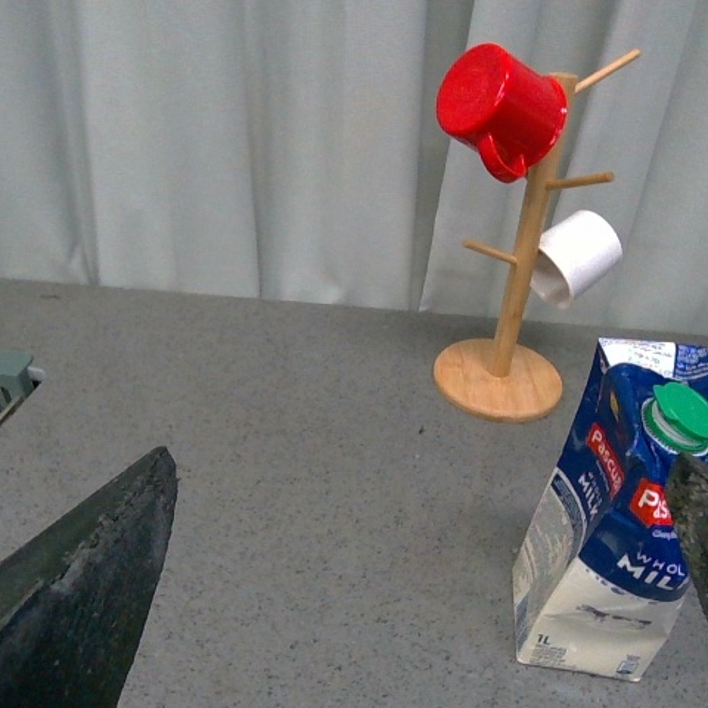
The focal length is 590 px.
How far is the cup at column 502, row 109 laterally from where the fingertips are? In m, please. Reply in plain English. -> The off-center distance of the cup at column 502, row 109 from the gripper centerline is 0.085 metres to the right.
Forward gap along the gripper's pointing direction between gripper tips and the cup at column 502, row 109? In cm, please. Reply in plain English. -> The axial distance from the jaws to the cup at column 502, row 109 is 34.9 centimetres.
